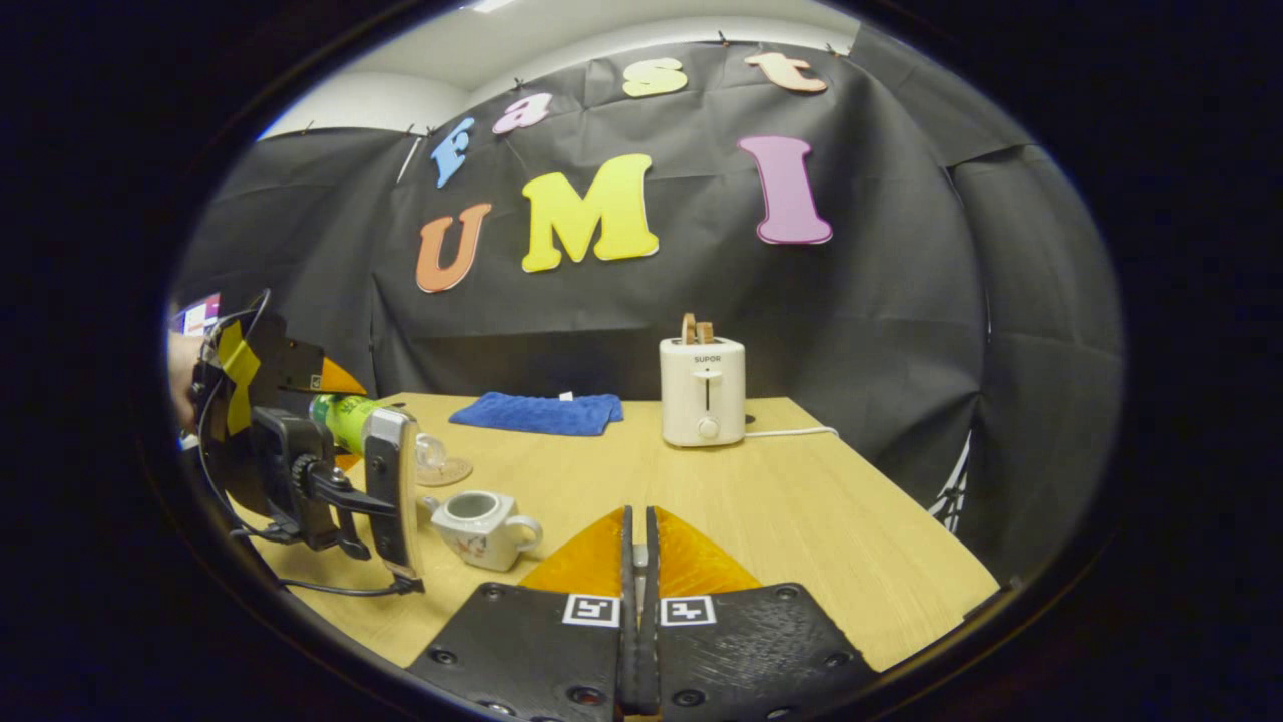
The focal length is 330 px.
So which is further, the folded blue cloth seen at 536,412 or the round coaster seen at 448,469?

folded blue cloth

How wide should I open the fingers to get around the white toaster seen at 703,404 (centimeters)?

12.0

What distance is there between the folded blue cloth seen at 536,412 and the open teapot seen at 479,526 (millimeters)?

458

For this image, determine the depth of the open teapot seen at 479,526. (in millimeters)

197

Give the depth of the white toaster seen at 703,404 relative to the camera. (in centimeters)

45.7

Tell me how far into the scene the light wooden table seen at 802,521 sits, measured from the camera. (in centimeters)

26.1

